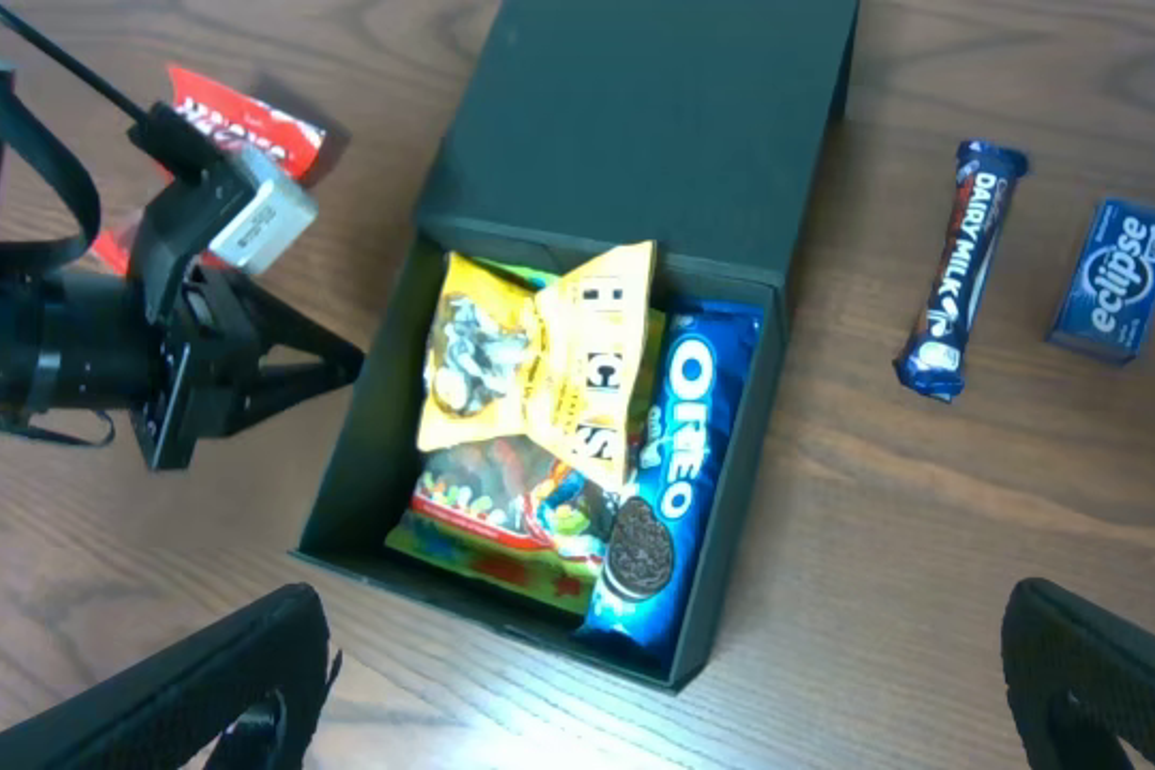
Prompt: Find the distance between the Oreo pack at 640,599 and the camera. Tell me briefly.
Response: Close to 31.0 centimeters.

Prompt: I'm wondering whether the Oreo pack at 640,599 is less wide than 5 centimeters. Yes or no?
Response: Yes.

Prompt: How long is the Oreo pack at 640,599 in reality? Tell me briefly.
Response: I'd guess 16.5 centimeters.

